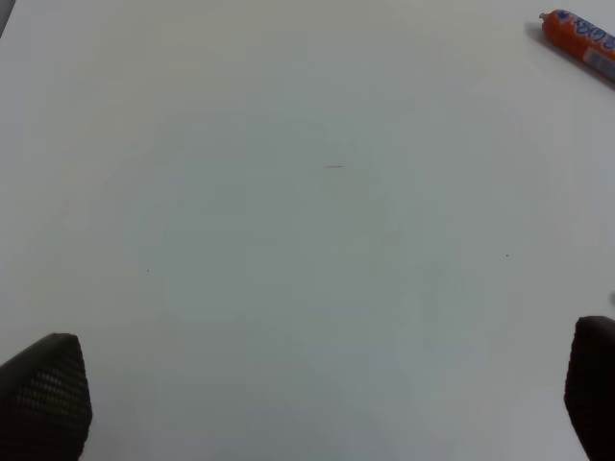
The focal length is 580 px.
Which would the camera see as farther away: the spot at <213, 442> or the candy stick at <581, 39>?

the candy stick at <581, 39>

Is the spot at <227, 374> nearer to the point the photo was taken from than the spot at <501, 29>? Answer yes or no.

yes

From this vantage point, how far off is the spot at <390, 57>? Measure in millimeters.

519 mm

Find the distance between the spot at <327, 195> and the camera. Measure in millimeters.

438 mm

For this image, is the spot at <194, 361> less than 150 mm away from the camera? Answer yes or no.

no

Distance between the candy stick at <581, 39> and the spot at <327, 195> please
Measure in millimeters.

269 mm

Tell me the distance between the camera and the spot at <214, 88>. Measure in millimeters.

493 mm

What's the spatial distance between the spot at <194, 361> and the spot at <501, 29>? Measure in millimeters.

405 mm

